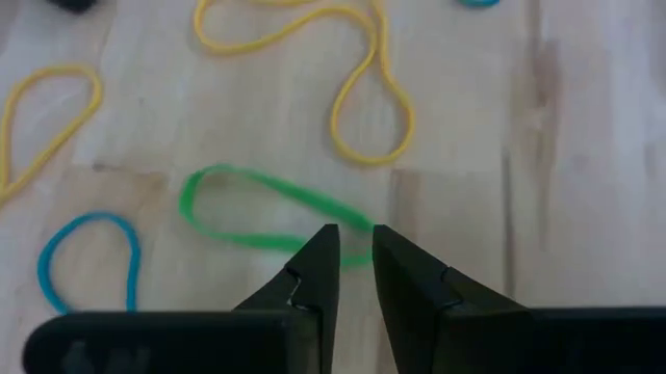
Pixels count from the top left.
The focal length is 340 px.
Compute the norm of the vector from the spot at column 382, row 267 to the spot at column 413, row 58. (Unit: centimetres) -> The distance is about 9.4 cm.
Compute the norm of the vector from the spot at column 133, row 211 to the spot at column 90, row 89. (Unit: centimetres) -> The distance is about 6.0 cm.
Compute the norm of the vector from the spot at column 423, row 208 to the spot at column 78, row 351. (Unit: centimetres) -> The distance is about 11.2 cm.
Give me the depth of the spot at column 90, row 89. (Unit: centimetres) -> Depth: 14.6 cm.
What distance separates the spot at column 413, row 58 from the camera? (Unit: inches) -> Its depth is about 5.7 in.
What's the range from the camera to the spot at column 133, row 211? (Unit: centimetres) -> 13.2 cm.
